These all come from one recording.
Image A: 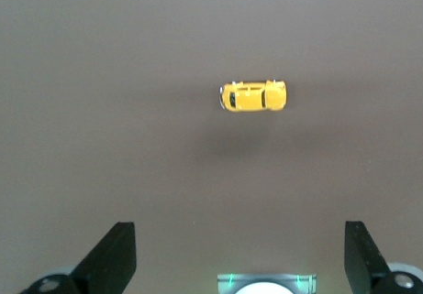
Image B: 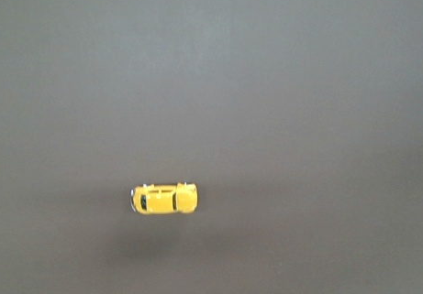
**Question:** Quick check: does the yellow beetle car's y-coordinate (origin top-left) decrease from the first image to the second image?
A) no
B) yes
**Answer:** A) no

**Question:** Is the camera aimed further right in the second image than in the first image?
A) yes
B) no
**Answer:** A) yes

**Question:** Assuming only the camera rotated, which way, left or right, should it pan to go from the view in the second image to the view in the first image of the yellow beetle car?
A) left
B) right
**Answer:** A) left

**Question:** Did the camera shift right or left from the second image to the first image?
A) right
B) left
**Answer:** B) left

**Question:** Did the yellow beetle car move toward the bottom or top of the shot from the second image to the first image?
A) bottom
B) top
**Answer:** B) top

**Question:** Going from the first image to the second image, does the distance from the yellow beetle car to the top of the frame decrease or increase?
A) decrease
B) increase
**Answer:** B) increase

